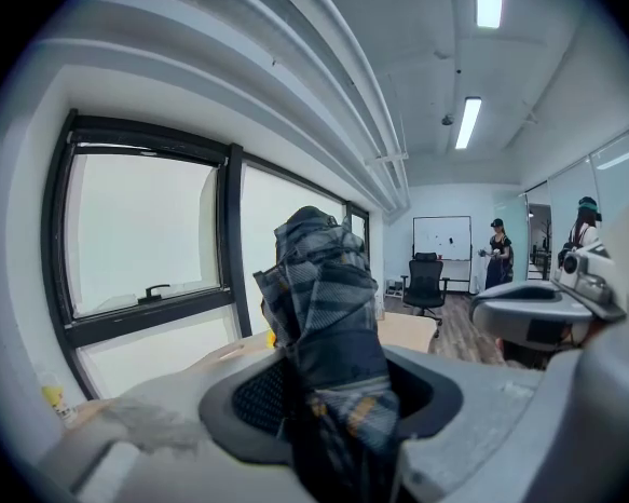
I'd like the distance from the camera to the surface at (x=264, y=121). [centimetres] About 70.1 centimetres from the camera.
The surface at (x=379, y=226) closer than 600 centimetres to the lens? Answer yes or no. yes
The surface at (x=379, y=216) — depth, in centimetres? 264.6 centimetres, roughly.
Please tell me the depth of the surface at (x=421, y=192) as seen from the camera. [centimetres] Roughly 279.7 centimetres from the viewpoint.
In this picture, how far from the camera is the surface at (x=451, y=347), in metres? Estimated at 1.222 metres.
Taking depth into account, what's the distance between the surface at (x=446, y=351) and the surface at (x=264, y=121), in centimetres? About 236.1 centimetres apart.
